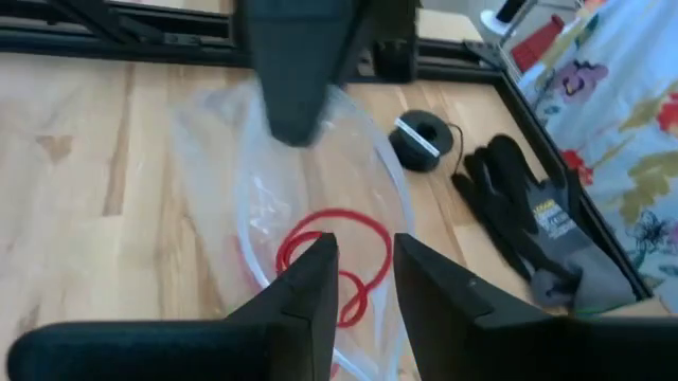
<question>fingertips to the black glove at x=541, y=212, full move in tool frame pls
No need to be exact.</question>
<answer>Right 9 inches, then down 4 inches, then forward 10 inches.</answer>
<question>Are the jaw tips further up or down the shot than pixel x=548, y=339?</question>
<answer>Up.</answer>
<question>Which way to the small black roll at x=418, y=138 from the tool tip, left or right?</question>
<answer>Right.</answer>
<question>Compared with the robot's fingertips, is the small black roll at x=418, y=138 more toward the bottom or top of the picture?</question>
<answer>Top.</answer>
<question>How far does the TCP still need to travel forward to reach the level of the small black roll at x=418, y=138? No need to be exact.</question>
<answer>11 inches.</answer>
